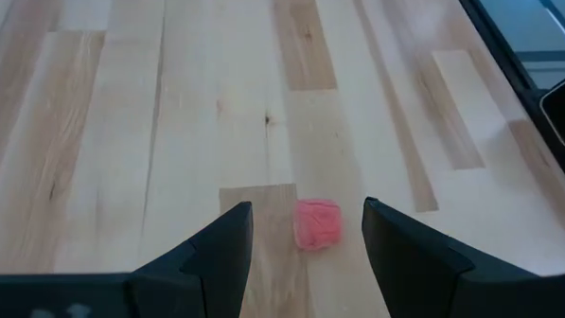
The camera is separated from pixel (435, 2) by 0.300 meters.
Checking pixel (84, 257) against pixel (352, 38), the one with less depth is pixel (84, 257).
The camera's distance to pixel (181, 68) is greater than its distance to pixel (4, 230) by 0.067 meters.
A straight line from pixel (435, 2) to pixel (527, 150) would be 0.169 meters long.
The camera is separated from pixel (152, 67) by 0.234 meters.
